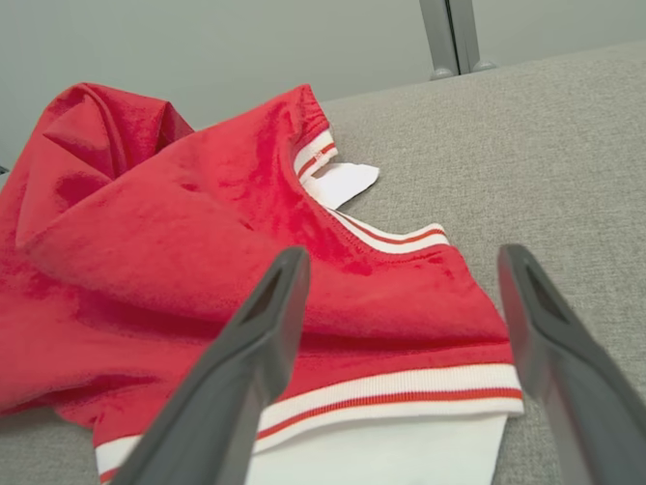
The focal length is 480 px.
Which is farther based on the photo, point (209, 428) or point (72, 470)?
point (72, 470)

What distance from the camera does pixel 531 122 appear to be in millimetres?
284

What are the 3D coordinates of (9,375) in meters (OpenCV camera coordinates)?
(-0.134, 0.057, 0.223)

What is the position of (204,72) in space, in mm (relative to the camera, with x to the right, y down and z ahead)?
(-200, -290, 833)

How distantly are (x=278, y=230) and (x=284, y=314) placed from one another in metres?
0.162

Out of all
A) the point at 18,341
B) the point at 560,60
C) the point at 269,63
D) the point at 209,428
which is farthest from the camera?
the point at 269,63

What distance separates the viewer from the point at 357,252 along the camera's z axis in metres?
0.226

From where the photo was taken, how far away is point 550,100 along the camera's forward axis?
29.8 cm

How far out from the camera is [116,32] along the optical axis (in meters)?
0.821

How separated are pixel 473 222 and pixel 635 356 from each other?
96 mm

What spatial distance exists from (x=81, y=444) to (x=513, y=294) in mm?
206

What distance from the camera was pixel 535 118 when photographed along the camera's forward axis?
28.7 centimetres

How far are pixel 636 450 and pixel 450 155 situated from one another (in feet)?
0.780

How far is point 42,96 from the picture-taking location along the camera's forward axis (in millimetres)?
940

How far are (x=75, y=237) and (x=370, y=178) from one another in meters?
0.154

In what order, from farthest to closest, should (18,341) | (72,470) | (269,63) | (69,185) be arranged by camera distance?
(269,63), (69,185), (18,341), (72,470)

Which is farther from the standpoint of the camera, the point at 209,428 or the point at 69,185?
the point at 69,185

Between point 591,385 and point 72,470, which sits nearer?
point 591,385

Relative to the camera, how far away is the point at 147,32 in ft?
2.647

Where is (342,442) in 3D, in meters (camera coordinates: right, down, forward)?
(0.007, 0.071, 0.172)

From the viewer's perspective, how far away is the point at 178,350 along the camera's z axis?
0.223 m

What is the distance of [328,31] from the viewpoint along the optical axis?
2.400 feet

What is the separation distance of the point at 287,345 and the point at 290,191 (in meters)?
0.175
